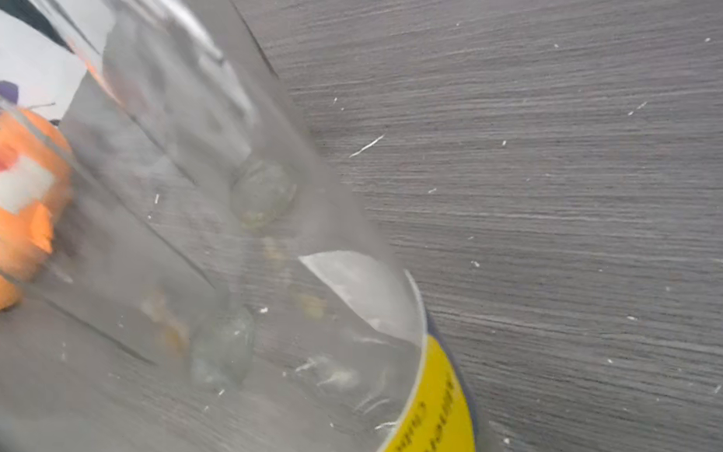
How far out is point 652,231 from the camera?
0.250 m

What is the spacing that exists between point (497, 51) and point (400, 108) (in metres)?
0.061

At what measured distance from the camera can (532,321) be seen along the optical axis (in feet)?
0.811

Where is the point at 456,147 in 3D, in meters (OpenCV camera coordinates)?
(0.050, -0.039, 0.320)

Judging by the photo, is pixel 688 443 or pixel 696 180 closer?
pixel 688 443

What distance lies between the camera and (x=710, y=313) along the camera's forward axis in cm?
22.4

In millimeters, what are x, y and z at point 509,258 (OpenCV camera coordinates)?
(68, 17, 269)

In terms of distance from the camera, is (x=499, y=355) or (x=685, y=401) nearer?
(x=685, y=401)

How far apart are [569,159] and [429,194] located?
68mm

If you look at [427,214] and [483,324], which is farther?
[427,214]

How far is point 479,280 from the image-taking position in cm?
26.8

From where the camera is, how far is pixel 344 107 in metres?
0.381

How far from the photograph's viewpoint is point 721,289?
22.8 cm

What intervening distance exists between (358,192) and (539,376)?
149 millimetres

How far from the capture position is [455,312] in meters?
0.263

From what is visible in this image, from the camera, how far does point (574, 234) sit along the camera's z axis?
0.864ft

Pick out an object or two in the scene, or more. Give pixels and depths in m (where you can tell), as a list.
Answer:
- clear glass bottle [190,320]
- grey table [674,159]: 0.266 m

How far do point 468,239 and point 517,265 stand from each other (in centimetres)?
2.9
